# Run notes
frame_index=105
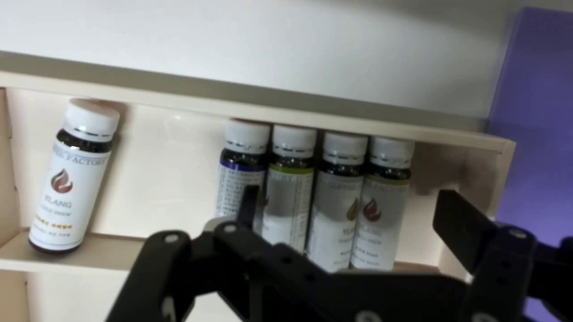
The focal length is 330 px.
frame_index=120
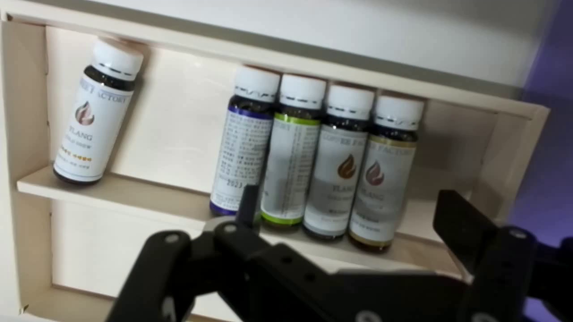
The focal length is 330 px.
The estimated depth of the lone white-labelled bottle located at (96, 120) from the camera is 171 millimetres.
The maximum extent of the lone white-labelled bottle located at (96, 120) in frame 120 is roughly 79 millimetres.
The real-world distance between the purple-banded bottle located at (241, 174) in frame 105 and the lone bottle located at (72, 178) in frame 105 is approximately 83 millimetres.
